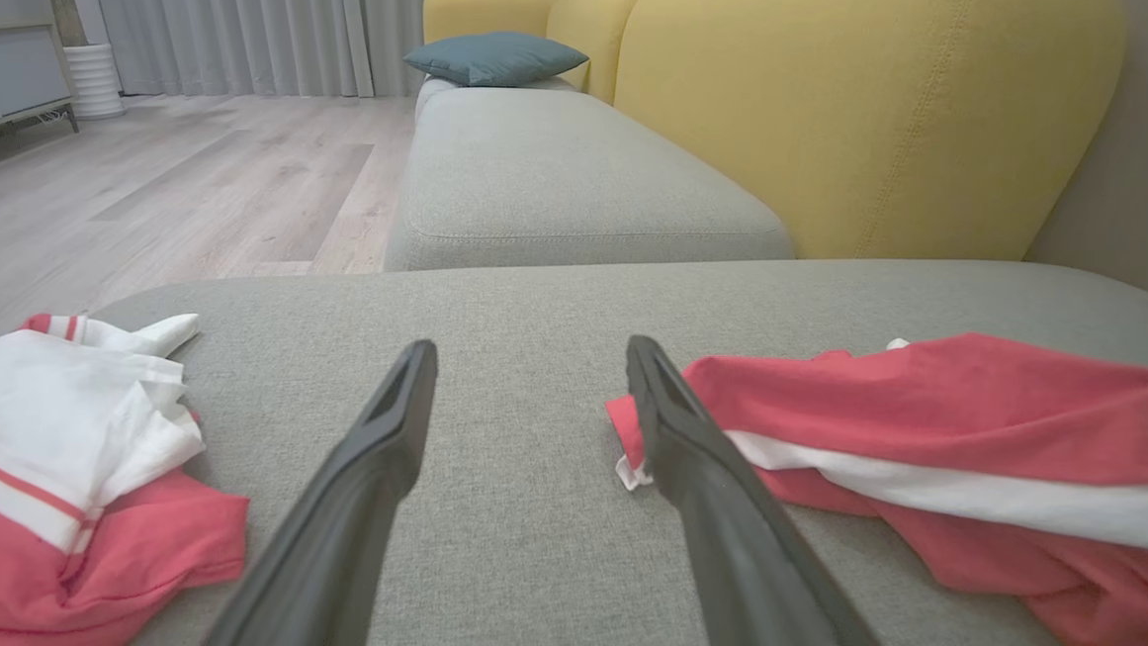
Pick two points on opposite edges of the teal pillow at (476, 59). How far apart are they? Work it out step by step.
Real size ≈ 65.7 cm
Endpoints: (404, 59), (587, 59)
Size in pixels = 587 - 404 = 183 px
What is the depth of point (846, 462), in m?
0.199
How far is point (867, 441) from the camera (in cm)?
19.7
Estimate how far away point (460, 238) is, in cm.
59.4
